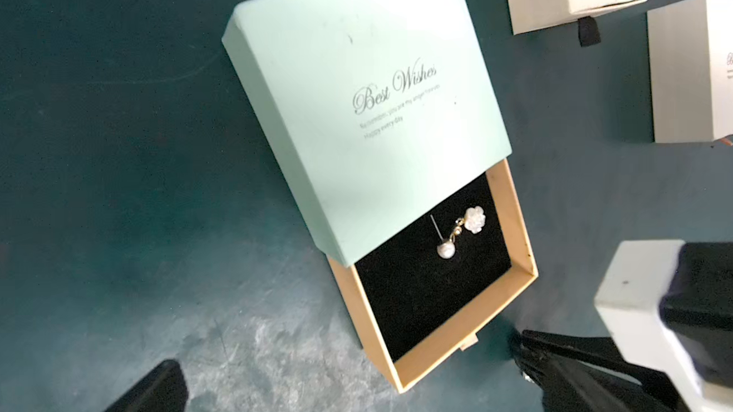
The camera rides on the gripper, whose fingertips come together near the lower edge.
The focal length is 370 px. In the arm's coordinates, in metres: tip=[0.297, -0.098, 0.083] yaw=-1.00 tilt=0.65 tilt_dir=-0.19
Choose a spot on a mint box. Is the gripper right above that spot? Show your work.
Mint box: at (369, 84)
Going straight down, the gripper lands at: (288, 302)
Offset right in the image ≈ 0.018 m
Offset up in the image ≈ 0.080 m
Image right, in the arm's axes = (cos(yaw), sin(yaw)) = (cos(-1.00), sin(-1.00)) = (0.540, -0.841)
Image up, in the arm's axes = (-sin(yaw), cos(yaw)) = (0.841, 0.540)
Move = offset right * image right + offset up * image up = 0.018 * (0.540, -0.841) + 0.080 * (0.841, 0.540) = (0.077, 0.028) m
Target = tip + move = (0.297, -0.098) + (0.077, 0.028) = (0.374, -0.070) m
Length of the move = sqrt(0.077^2 + 0.028^2) = 0.082 m
Lined up (within 0.02 m)? 0.082 >= 0.02, so no
